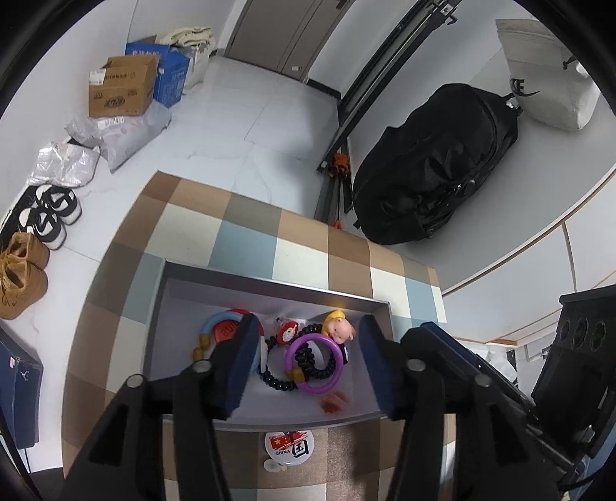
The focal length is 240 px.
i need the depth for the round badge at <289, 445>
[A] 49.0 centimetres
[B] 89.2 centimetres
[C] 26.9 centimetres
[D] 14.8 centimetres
D
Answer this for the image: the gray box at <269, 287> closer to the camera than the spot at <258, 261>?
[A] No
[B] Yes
B
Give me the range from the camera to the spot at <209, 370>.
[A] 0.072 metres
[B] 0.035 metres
A
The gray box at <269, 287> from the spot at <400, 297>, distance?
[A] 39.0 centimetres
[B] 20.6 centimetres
B
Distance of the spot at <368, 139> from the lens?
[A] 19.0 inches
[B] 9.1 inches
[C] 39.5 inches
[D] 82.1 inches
C
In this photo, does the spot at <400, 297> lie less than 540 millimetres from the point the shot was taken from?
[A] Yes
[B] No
A
